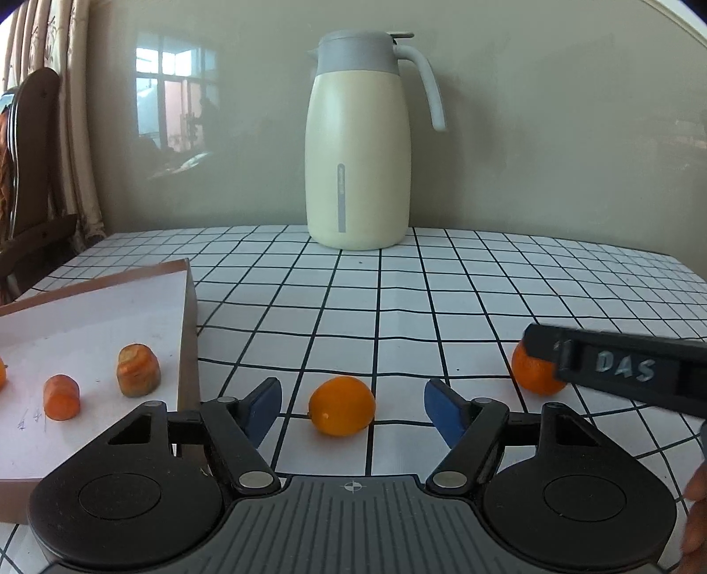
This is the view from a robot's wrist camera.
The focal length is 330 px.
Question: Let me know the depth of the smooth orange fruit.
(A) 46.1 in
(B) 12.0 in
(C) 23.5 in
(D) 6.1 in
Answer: D

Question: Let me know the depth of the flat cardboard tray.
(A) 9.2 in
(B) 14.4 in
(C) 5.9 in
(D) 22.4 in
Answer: A

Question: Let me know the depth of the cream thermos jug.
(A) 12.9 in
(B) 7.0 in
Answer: A

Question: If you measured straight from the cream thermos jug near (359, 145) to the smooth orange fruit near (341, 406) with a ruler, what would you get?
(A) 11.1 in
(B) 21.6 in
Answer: A

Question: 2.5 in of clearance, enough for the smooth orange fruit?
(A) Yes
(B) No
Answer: A

